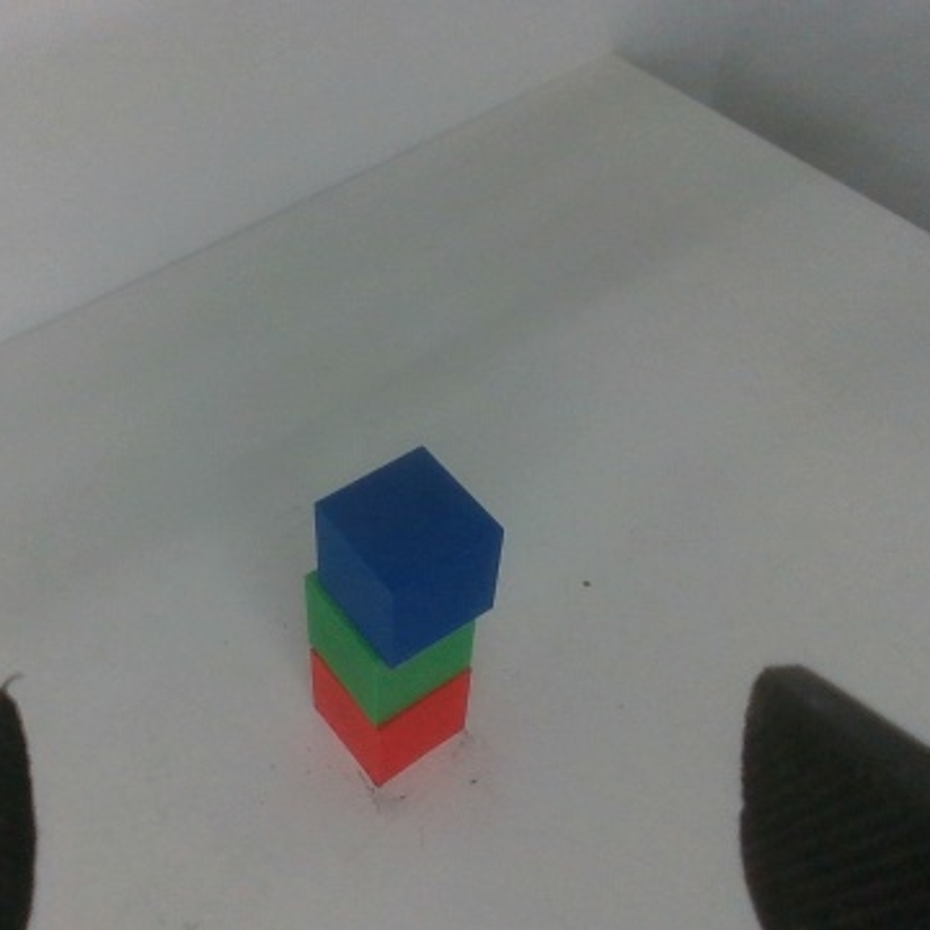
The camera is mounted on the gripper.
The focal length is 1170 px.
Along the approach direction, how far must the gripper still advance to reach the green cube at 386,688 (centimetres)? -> 29.8 centimetres.
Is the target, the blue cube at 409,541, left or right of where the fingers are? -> Right.
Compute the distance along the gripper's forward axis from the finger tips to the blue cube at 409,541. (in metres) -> 0.279 metres.
